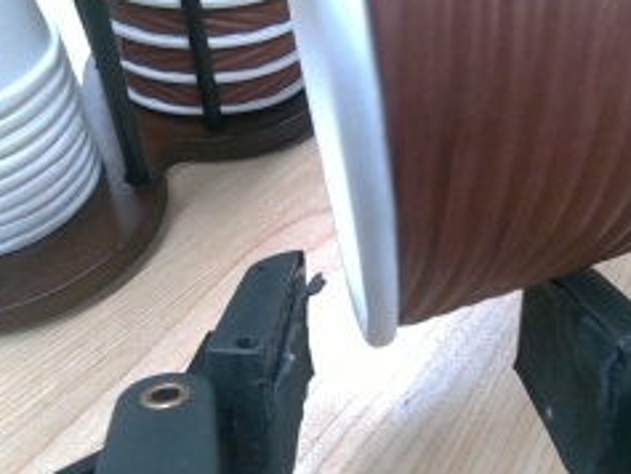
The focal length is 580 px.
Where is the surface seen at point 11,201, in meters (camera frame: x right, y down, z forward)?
(-0.087, -0.010, 0.172)

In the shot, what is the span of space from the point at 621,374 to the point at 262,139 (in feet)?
0.592

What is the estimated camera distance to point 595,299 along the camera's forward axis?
0.075 metres

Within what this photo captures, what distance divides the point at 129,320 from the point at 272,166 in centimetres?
8.3

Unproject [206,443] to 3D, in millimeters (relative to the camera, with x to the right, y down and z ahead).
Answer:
(-11, 21, 59)

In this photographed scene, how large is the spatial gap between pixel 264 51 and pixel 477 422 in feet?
0.481

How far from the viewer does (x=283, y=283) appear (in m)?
0.091

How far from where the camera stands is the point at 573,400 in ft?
0.250

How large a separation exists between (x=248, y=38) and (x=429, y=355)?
125 mm

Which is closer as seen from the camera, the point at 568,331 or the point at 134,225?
the point at 568,331

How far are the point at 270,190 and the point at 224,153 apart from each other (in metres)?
0.024

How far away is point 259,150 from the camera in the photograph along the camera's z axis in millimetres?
231

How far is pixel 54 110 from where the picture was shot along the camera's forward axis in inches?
6.82

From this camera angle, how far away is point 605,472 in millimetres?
70

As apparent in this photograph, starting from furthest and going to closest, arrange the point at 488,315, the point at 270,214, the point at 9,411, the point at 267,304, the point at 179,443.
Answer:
the point at 270,214 > the point at 488,315 > the point at 9,411 > the point at 267,304 > the point at 179,443

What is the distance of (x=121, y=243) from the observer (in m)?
0.187

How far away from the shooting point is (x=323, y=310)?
0.603 ft

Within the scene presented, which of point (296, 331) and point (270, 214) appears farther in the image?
point (270, 214)

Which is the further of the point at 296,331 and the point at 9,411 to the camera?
the point at 9,411

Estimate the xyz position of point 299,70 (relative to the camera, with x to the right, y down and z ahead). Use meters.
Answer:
(-0.006, -0.066, 0.233)

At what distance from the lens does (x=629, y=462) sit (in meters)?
0.070

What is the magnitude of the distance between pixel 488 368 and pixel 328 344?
0.049m

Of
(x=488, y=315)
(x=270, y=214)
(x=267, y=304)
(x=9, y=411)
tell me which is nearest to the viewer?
(x=267, y=304)
